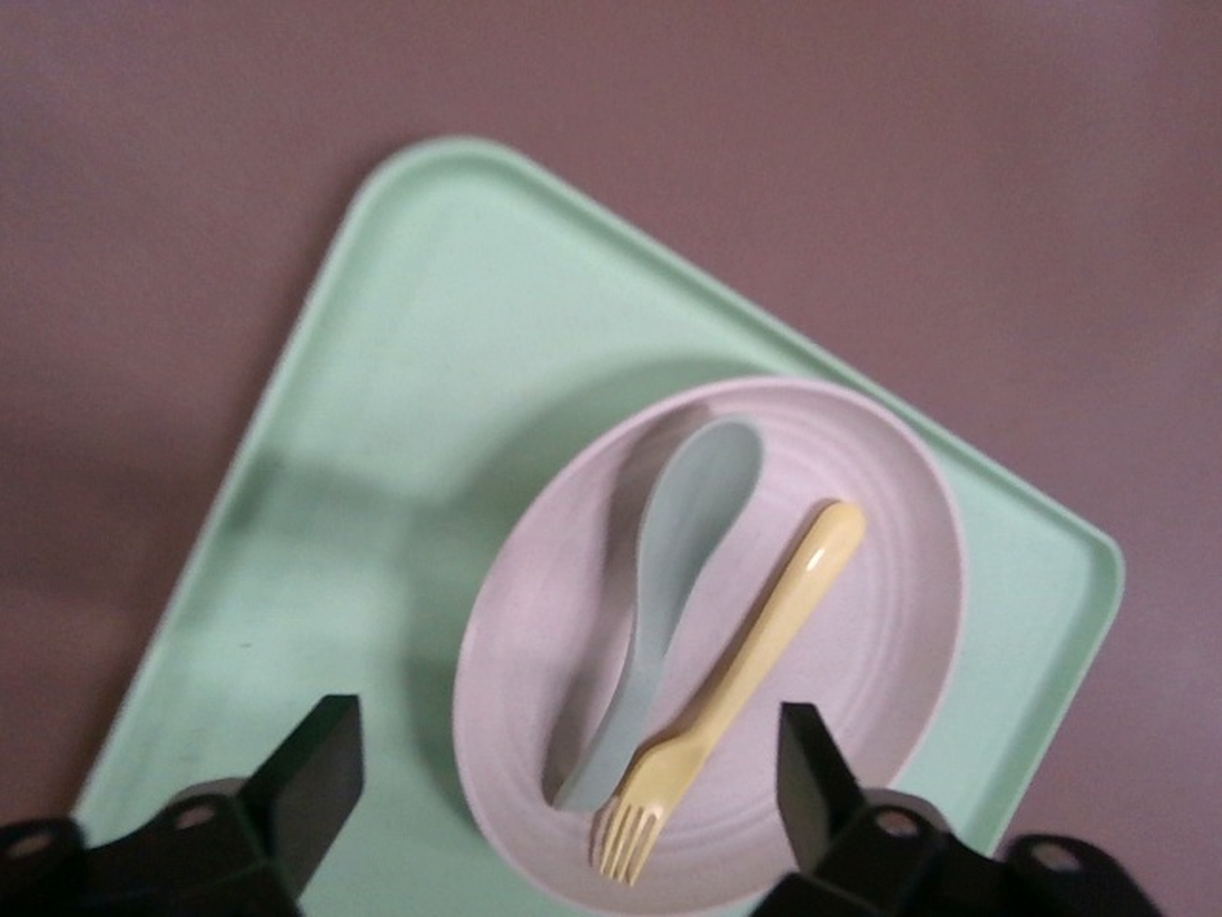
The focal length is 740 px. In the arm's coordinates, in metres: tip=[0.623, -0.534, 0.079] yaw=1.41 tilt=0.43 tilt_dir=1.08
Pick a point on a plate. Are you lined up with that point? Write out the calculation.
Plate: pixel (545, 640)
Spot straight below the gripper: (498, 633)
Gap right in the picture ~ 0.017 m
Gap up in the picture ~ -0.008 m
Picture right, in the arm's axes = (cos(yaw), sin(yaw)) = (cos(1.41), sin(1.41)) = (0.160, 0.987)
Picture up, in the arm's axes = (-sin(yaw), cos(yaw)) = (-0.987, 0.160)
Move = gap right * picture right + gap up * picture up = 0.017 * (0.160, 0.987) + (-0.008) * (-0.987, 0.160) = (0.011, 0.015) m
Goal = tip + move = (0.623, -0.534) + (0.011, 0.015) = (0.634, -0.519) m
Length of the move = sqrt(0.011**2 + 0.015**2) = 0.019 m
Lined up (within 0.02 m)? 0.019 < 0.02, so yes
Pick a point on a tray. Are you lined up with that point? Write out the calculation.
Tray: pixel (489, 319)
Spot straight below the gripper: (498, 633)
Gap right in the picture ~ 0.005 m
Gap up in the picture ~ 0.091 m
Picture right, in the arm's axes = (cos(yaw), sin(yaw)) = (cos(1.41), sin(1.41)) = (0.160, 0.987)
Picture up, in the arm's axes = (-sin(yaw), cos(yaw)) = (-0.987, 0.160)
Move = gap right * picture right + gap up * picture up = 0.005 * (0.160, 0.987) + 0.091 * (-0.987, 0.160) = (-0.089, 0.019) m
Goal = tip + move = (0.623, -0.534) + (-0.089, 0.019) = (0.534, -0.515) m
Length of the move = sqrt((-0.089)**2 + 0.019**2) = 0.091 m
Lined up (within 0.02 m)? 0.091 >= 0.02, so no
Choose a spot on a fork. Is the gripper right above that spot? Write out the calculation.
Fork: pixel (669, 765)
Spot straight below the gripper: (498, 633)
Gap right in the picture ~ 0.060 m
Gap up in the picture ~ -0.065 m
Picture right, in the arm's axes = (cos(yaw), sin(yaw)) = (cos(1.41), sin(1.41)) = (0.160, 0.987)
Picture up, in the arm's axes = (-sin(yaw), cos(yaw)) = (-0.987, 0.160)
Move = gap right * picture right + gap up * picture up = 0.060 * (0.160, 0.987) + (-0.065) * (-0.987, 0.160) = (0.074, 0.049) m
Goal = tip + move = (0.623, -0.534) + (0.074, 0.049) = (0.697, -0.485) m
Length of the move = sqrt(0.074**2 + 0.049**2) = 0.089 m
Lined up (within 0.02 m)? 0.089 >= 0.02, so no
